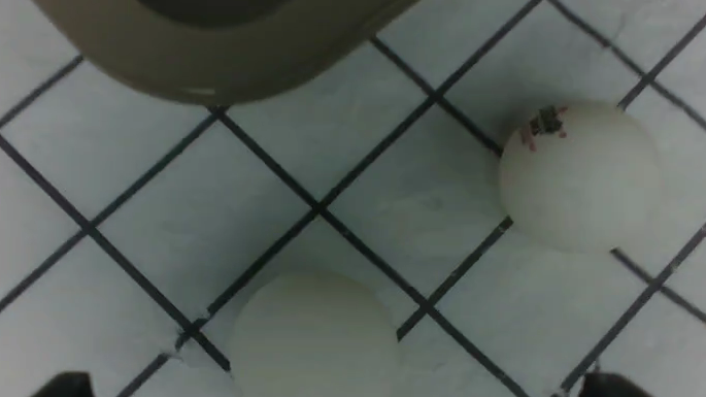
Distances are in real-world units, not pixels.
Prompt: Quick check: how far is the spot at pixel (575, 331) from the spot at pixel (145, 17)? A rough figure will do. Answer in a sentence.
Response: The actual distance between the spot at pixel (575, 331) and the spot at pixel (145, 17) is close to 14 cm.

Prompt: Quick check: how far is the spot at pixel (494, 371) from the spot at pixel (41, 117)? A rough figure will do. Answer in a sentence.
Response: The actual distance between the spot at pixel (494, 371) and the spot at pixel (41, 117) is close to 14 cm.

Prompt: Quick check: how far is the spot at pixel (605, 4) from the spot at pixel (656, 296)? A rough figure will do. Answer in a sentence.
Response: The actual distance between the spot at pixel (605, 4) and the spot at pixel (656, 296) is close to 9 cm.

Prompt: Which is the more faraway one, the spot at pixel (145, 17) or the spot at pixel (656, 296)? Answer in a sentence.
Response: Ranking the spot at pixel (145, 17) and the spot at pixel (656, 296) by depth, the farther comes out as the spot at pixel (656, 296).

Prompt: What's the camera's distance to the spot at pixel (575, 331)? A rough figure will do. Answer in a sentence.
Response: The estimated depth of the spot at pixel (575, 331) from the camera is 25 cm.

